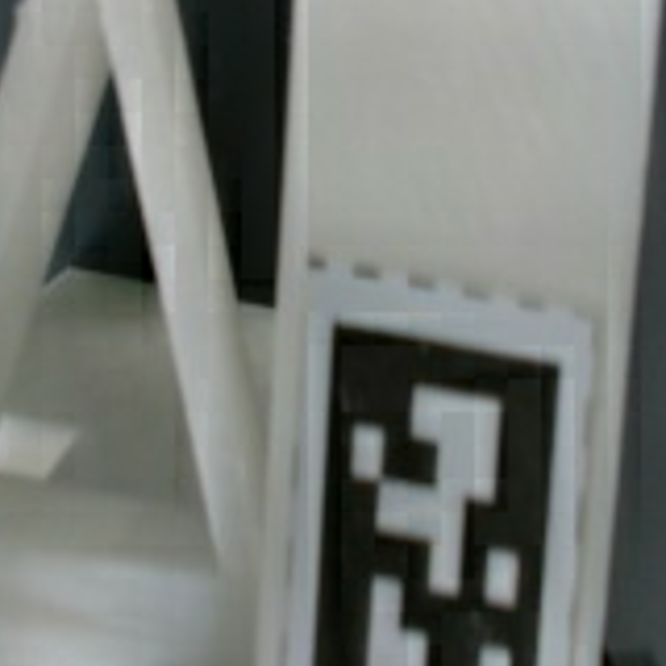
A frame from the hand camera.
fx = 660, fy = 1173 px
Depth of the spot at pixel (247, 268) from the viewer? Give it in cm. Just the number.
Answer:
18.2
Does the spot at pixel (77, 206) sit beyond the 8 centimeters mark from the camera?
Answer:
yes
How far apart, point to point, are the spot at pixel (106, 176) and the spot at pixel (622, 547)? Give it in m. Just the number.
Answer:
0.158
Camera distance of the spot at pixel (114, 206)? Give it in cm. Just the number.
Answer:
18.3
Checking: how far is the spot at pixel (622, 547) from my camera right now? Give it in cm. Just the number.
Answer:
19.0
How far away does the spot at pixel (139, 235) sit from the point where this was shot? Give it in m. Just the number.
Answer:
0.184
